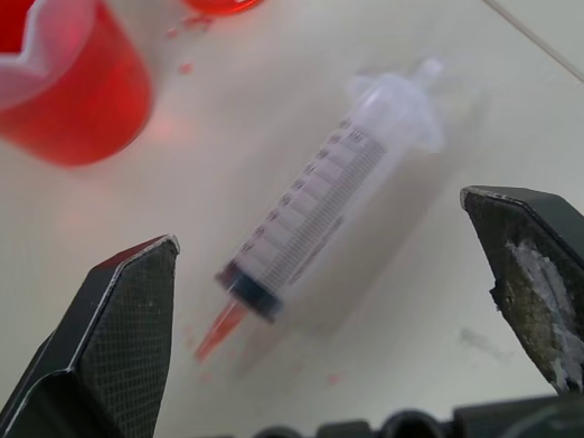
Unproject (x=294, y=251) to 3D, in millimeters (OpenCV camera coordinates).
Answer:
(1, 14, 196)

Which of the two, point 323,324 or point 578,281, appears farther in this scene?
point 323,324

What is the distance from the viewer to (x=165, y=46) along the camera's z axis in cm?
24.6

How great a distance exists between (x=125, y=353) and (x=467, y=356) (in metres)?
0.176

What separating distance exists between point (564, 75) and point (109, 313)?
10.64 inches

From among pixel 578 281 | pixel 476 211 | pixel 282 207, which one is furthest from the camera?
pixel 282 207

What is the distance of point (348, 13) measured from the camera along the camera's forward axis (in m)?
0.248

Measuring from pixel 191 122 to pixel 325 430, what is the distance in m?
0.201

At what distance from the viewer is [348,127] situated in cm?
20.7

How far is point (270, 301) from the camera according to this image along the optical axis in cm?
19.0

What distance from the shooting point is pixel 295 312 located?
8.07 inches

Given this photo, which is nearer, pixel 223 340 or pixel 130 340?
pixel 130 340

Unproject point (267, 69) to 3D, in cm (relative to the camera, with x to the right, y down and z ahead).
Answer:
(-1.3, -8.2, 24.0)

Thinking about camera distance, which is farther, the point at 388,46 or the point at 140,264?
the point at 388,46

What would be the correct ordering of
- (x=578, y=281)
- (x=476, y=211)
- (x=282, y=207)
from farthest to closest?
(x=282, y=207) > (x=476, y=211) > (x=578, y=281)

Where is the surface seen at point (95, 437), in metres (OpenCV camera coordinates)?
(-0.028, 0.032, 0.063)

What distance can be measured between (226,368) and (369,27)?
0.640 ft

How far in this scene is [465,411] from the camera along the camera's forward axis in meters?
0.055

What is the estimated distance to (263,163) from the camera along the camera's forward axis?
8.77 inches

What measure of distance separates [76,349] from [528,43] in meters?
0.277

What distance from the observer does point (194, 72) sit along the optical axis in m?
0.242

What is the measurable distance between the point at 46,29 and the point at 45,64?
0.53 inches

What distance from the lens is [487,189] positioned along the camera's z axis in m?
0.095
